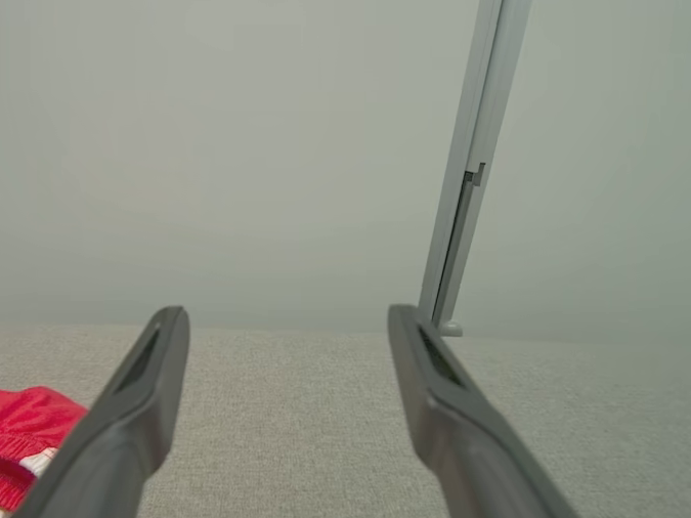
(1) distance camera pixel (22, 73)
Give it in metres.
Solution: 0.595 metres
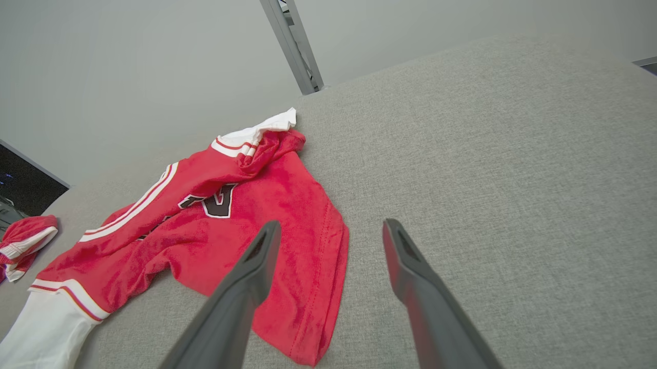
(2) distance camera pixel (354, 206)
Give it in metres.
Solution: 0.227 metres
